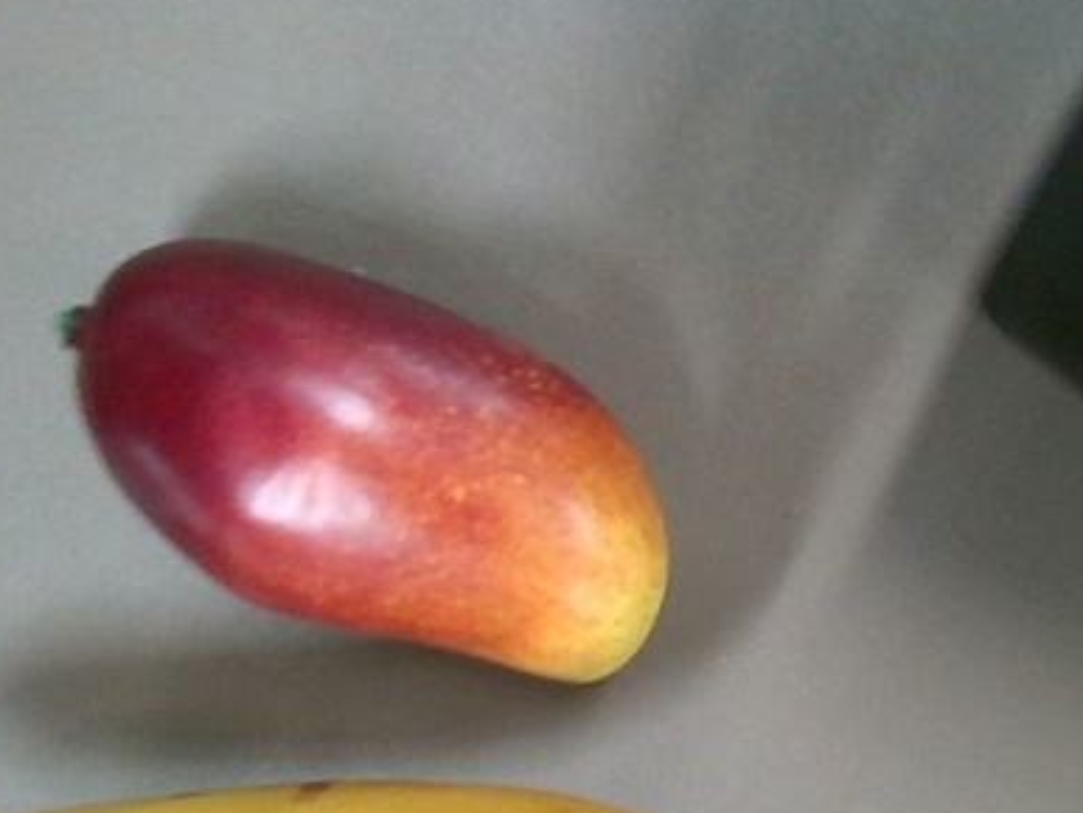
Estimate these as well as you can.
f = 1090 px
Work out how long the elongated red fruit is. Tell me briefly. Tip to tip, the elongated red fruit measures about 4.4 inches.
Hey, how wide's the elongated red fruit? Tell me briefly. The elongated red fruit is roughly 2.4 inches across.
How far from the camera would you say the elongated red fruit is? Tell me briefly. Relative to the camera, the elongated red fruit sits at a depth of 7.4 inches.
